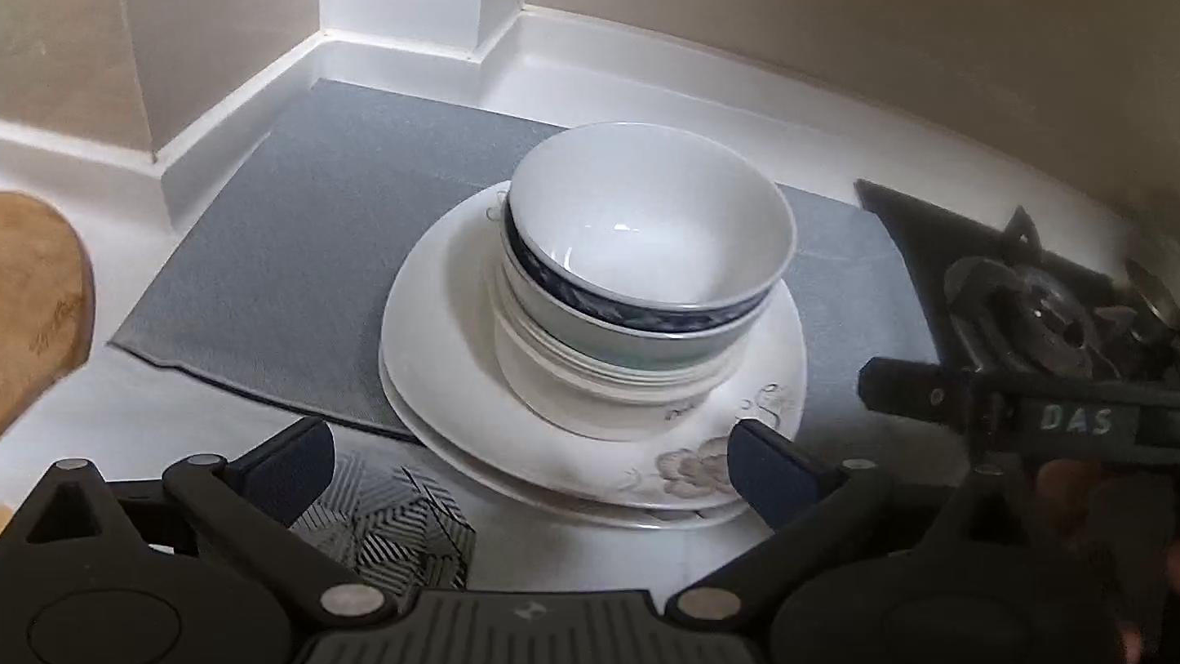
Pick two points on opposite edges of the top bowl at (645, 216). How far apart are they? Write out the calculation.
Real size: about 11.8 cm
Edges: (511, 185), (794, 248)
Size in pixels = sqrt((794 - 511)^2 + (248 - 185)^2) = 290 px
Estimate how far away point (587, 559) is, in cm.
24.9
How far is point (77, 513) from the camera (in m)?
0.072
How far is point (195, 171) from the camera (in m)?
0.361
